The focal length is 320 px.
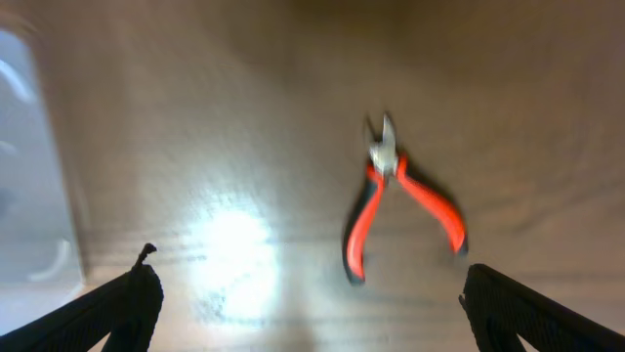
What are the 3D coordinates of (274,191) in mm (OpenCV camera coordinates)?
(-22, 10, 202)

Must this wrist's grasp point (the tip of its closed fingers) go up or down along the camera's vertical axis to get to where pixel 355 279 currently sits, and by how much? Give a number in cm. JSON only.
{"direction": "down", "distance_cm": 3.5}

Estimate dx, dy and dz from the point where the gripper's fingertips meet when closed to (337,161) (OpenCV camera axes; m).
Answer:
(0.017, -0.043, 0.103)

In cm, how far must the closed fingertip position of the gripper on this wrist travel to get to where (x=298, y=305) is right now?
14.8

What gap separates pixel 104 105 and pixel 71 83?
0.020 meters

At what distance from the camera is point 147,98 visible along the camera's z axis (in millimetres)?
182

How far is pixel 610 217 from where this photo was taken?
0.710 feet

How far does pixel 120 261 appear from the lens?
0.214 metres

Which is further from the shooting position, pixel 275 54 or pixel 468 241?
pixel 468 241

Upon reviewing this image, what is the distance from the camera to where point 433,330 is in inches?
9.49

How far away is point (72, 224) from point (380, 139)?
8.08 inches

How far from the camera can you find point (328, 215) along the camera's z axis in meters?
0.208

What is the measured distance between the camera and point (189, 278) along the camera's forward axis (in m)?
0.220

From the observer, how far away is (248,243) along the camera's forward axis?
8.38 inches

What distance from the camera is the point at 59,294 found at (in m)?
0.220

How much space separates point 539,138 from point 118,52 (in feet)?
0.838

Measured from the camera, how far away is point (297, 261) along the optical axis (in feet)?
0.716

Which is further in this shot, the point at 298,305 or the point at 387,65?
the point at 298,305

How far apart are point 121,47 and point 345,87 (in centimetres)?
12.6

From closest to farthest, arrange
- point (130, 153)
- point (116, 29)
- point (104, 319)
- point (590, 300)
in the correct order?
point (104, 319), point (116, 29), point (130, 153), point (590, 300)

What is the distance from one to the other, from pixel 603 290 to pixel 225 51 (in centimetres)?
31.5

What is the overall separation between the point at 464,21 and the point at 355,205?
12.4 centimetres

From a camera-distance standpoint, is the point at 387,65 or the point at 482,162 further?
the point at 482,162

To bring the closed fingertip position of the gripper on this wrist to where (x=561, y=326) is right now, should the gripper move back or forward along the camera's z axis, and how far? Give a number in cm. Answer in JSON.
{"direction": "back", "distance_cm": 3.1}

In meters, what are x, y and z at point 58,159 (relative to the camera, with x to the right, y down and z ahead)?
(-0.153, -0.009, 0.191)

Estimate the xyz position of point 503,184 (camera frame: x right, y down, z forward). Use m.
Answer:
(0.127, 0.006, 0.206)

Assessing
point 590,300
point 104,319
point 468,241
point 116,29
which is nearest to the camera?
point 104,319
